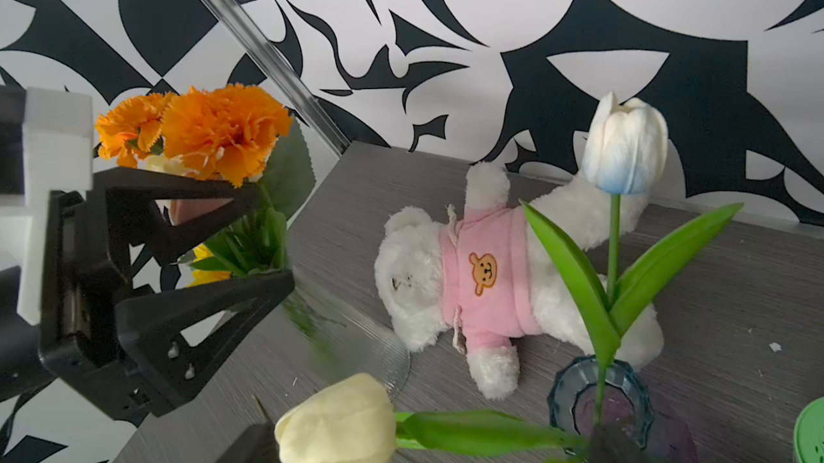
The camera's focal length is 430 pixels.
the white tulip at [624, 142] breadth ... 3.7 cm
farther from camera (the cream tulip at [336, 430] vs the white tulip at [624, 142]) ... the white tulip
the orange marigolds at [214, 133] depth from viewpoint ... 26.1 cm
